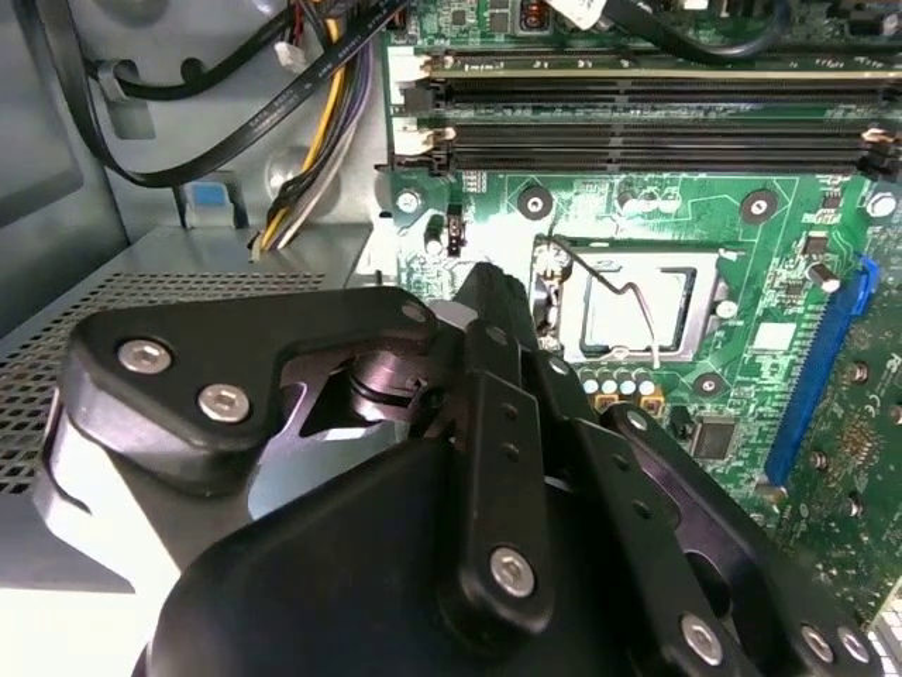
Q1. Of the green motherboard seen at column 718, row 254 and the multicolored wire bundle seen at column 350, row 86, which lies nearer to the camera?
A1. The multicolored wire bundle is in front.

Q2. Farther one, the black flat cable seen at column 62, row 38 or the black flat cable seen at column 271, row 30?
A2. It's the black flat cable seen at column 271, row 30.

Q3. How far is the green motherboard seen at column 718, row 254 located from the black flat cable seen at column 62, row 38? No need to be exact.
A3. Close to 20 centimeters.

